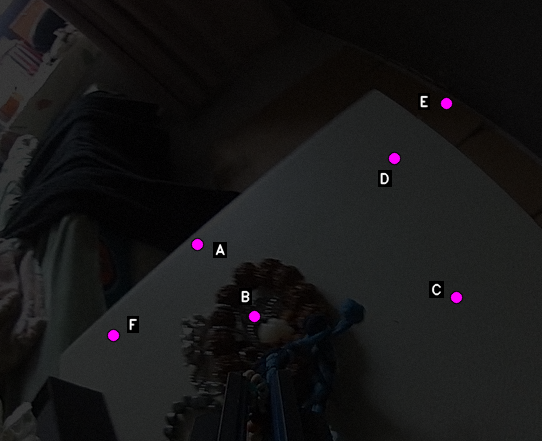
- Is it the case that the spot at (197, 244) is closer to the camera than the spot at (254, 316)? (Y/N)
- N
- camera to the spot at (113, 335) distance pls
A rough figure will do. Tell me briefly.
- The depth is 30 cm.
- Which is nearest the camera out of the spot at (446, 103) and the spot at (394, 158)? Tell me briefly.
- It's the spot at (394, 158).
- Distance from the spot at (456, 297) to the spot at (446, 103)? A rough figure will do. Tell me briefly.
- That's roughly 79 cm.
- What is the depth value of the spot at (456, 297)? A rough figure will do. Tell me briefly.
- Around 16 cm.
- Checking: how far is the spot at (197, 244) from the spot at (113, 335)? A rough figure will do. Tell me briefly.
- Approximately 12 cm.
